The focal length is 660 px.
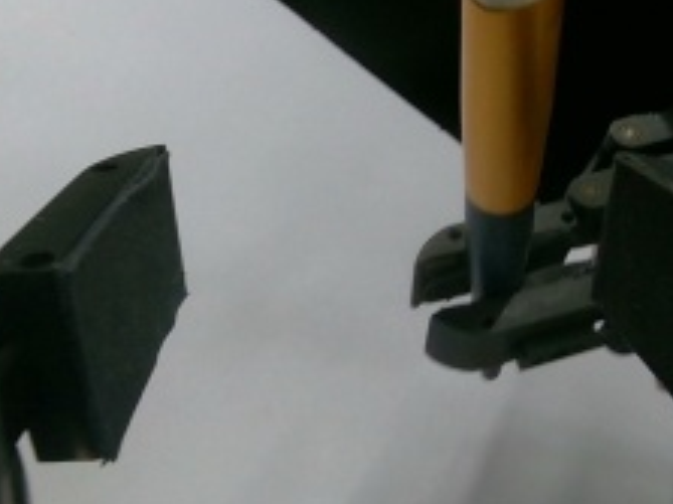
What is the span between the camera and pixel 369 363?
0.936ft

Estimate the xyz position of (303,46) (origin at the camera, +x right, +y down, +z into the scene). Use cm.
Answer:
(-2.3, -14.7, 47.3)

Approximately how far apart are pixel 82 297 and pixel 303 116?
0.340m

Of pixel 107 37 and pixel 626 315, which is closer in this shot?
pixel 626 315

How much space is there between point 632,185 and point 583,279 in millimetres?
51

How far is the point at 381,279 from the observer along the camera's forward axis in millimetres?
330

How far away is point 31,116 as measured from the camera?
11.79 inches

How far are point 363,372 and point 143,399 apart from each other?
9.5 cm

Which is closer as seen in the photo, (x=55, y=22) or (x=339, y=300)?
(x=339, y=300)

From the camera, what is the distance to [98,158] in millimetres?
300

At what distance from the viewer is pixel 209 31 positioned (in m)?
0.428

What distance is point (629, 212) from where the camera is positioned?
0.325 feet

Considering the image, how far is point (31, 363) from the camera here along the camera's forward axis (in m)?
0.079

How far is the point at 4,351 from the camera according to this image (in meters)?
0.077

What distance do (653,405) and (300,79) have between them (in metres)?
0.296

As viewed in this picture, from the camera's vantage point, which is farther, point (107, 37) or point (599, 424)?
point (107, 37)

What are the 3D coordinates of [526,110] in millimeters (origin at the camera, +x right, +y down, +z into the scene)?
(28, -21, 96)
